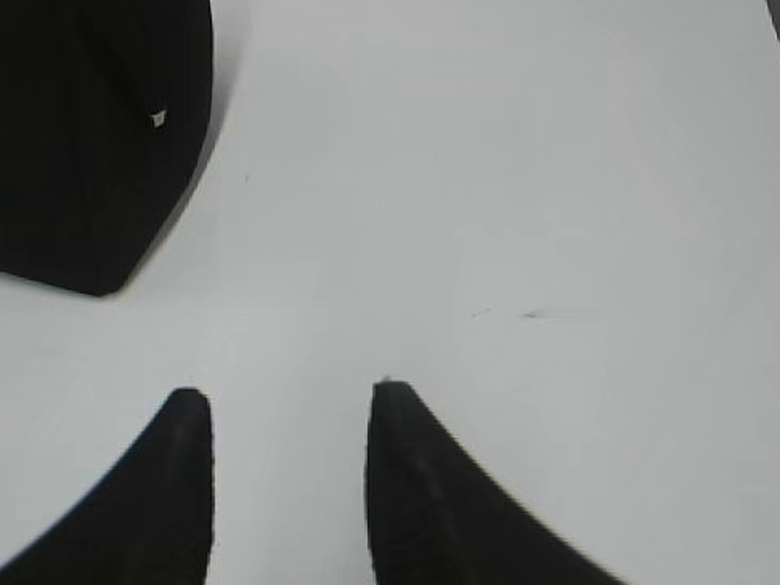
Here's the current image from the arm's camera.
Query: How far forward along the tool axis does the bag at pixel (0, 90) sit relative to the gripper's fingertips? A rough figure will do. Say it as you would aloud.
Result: Twenty-three centimetres
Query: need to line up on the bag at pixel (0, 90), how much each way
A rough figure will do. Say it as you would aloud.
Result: Eleven centimetres left and one centimetre up
